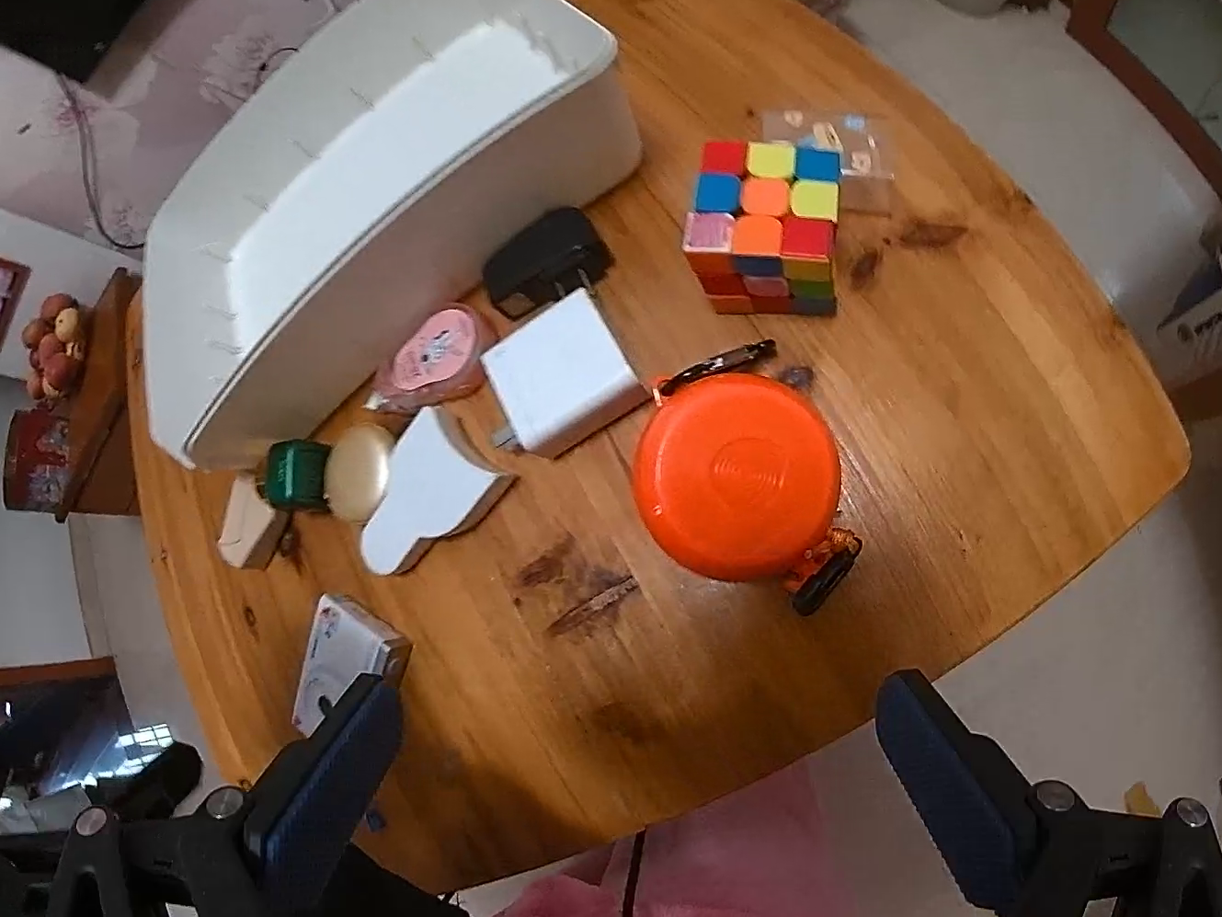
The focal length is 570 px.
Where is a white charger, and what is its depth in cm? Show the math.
Pixel: (565, 383)
Edges: (503, 412), (618, 343)
Size in pixels = √((618 − 503)² + (412 − 343)²) = 134 px
Physical size ≈ 5.5 cm
Distance from the camera = focal length × physical size ÷ size in pixels = 570 × 5.5 ÷ 134 = 23.4 cm
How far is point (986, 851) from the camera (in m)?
0.062
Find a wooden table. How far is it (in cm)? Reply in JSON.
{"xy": [983, 379], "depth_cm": 20.6}
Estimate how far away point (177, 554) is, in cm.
33.8
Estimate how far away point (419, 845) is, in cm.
26.5
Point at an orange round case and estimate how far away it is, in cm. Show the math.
Pixel: (739, 475)
Edges: (630, 477), (841, 477)
Size in pixels = 841 − 630 = 211 px
Physical size ≈ 7.5 cm
Distance from the camera = focal length × physical size ÷ size in pixels = 570 × 7.5 ÷ 211 = 20.3 cm
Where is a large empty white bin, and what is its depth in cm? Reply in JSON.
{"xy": [376, 167], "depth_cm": 30.0}
